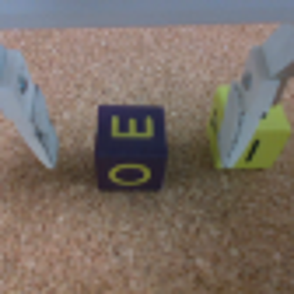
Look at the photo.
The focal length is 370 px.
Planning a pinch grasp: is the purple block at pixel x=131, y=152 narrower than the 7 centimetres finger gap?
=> yes
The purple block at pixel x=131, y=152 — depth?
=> about 17.7 centimetres
